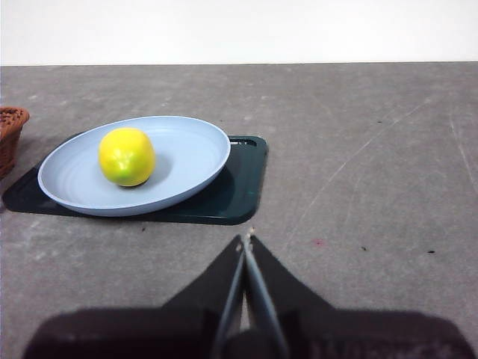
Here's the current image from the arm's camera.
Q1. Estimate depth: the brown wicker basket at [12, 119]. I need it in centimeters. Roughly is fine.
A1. approx. 38 centimeters

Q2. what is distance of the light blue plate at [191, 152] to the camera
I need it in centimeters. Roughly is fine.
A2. approx. 40 centimeters

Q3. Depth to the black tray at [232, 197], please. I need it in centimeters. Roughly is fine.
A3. approx. 34 centimeters

